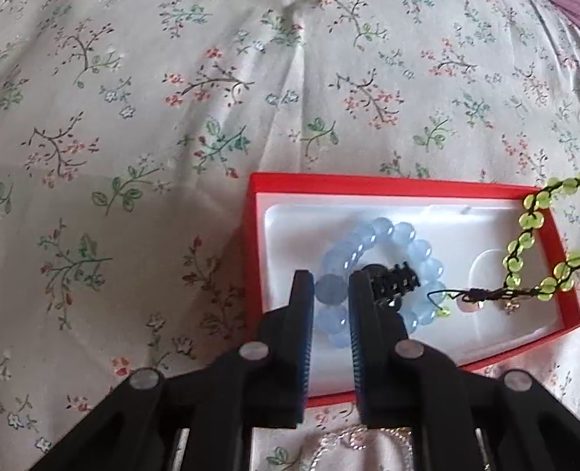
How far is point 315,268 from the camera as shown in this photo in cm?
14.9

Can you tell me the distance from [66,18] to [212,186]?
0.210m

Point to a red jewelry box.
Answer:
[260, 234]

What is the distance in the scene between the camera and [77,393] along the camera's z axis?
13.7 cm

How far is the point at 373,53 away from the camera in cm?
25.2

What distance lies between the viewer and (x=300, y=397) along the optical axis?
0.242ft

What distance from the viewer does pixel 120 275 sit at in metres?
0.162

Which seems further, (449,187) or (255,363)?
(449,187)

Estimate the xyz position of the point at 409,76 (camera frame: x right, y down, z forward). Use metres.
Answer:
(0.094, -0.126, 0.252)

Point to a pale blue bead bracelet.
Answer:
(403,234)

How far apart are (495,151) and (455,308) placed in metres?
0.159

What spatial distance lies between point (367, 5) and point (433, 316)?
0.258 m

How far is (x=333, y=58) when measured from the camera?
0.240 m

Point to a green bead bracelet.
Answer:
(523,234)

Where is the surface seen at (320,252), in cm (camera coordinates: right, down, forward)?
(1.3, 0.7, 15.2)

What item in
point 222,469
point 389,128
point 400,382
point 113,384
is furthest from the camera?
point 389,128

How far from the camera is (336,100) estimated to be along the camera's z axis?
231 mm

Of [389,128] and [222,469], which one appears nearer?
[222,469]

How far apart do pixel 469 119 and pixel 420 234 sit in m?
0.147

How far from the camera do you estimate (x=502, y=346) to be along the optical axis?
0.154m
